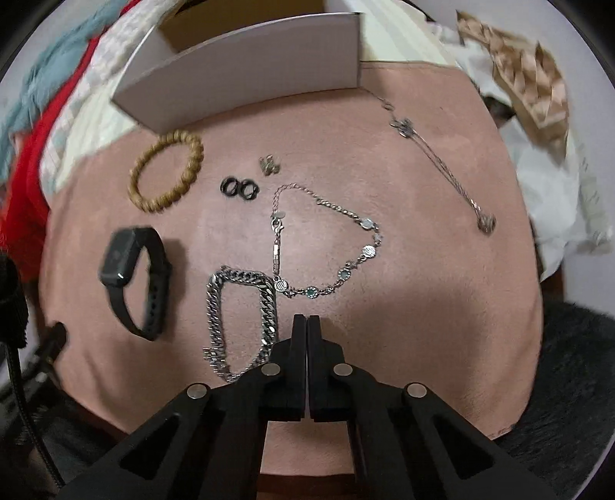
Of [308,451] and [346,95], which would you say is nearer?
[308,451]

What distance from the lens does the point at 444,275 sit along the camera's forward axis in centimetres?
12.1

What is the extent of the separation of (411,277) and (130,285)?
200 mm

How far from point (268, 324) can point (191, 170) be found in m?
0.120

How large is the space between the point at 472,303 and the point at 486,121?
14.8 centimetres

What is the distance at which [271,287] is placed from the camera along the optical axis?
13.4 cm

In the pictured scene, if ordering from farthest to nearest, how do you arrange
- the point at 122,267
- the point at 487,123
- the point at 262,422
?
1. the point at 487,123
2. the point at 122,267
3. the point at 262,422

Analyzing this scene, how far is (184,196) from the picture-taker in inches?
5.89

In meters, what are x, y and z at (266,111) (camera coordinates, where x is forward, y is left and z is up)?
(0.149, 0.029, 0.111)

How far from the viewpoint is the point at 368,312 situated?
0.126 metres

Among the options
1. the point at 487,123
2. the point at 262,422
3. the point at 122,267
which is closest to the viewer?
the point at 262,422

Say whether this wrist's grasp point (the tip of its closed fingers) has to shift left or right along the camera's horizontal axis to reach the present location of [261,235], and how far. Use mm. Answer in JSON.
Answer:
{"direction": "left", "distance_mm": 27}

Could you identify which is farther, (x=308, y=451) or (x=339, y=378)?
(x=308, y=451)

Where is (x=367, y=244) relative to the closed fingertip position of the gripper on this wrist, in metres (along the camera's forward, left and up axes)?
(0.000, -0.033, 0.046)

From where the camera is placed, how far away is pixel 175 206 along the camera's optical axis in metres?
0.150

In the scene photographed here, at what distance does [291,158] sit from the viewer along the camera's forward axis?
14.1 cm

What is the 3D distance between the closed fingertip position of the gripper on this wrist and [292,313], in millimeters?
12

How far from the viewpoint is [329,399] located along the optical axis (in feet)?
0.225

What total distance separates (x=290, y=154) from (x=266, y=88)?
72 millimetres

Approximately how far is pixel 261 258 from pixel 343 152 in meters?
0.083

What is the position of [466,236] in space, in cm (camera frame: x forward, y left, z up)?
(12.1, -9.9, 1.5)

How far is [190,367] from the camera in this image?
13.6 cm

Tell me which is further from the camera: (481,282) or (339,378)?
(481,282)

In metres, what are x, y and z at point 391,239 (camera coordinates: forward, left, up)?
(0.128, -0.048, 0.012)

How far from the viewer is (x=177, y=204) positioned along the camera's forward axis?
15.0 cm

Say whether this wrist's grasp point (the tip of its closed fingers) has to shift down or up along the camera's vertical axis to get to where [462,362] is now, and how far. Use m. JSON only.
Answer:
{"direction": "down", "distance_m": 0.026}

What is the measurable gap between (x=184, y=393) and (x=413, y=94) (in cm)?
22.4
